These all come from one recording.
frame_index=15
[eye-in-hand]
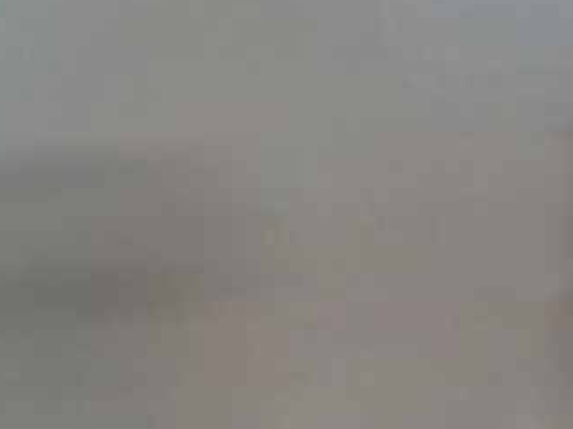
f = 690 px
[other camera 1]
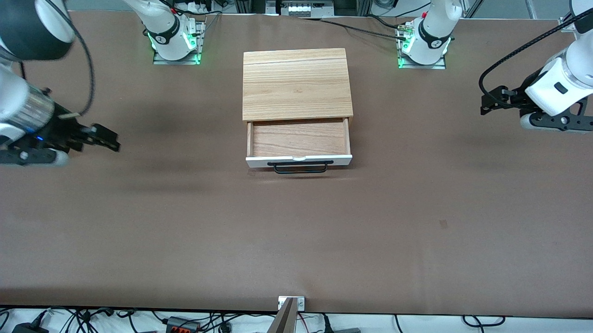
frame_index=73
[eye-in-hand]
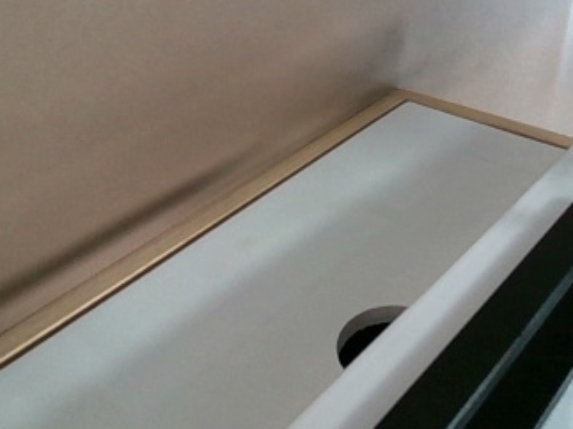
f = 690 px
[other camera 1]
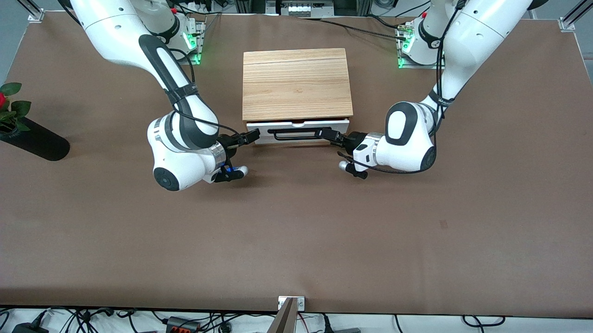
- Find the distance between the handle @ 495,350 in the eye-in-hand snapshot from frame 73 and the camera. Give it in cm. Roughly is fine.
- Around 19 cm
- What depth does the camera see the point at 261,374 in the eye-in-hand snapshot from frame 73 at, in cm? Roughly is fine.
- Around 24 cm
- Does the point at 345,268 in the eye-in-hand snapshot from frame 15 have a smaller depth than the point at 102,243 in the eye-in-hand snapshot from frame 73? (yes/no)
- No
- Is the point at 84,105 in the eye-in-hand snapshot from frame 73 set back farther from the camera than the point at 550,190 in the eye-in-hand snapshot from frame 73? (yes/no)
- No
